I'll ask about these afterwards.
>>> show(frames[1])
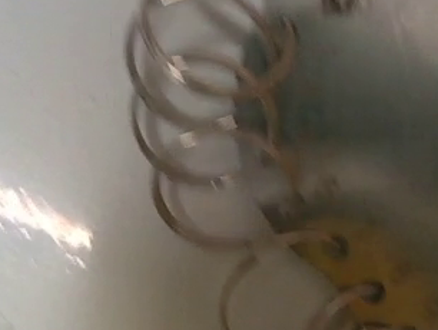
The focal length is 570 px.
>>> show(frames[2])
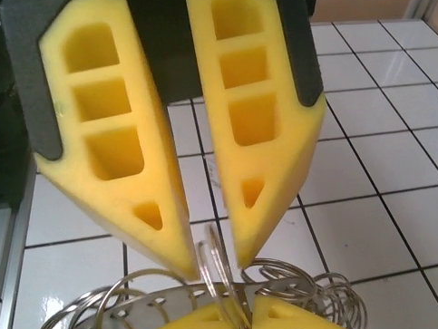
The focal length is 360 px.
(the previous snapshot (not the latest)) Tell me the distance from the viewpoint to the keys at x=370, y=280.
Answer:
95 mm
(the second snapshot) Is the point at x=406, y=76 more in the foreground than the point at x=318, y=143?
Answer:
No
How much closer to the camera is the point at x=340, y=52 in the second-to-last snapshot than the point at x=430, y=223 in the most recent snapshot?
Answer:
309 mm
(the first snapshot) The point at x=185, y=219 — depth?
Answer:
96 mm
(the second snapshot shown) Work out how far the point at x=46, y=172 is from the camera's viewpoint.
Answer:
76 mm
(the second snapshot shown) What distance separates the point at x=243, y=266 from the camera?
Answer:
78 mm
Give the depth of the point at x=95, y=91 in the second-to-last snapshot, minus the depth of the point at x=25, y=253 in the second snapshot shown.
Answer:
-272 mm
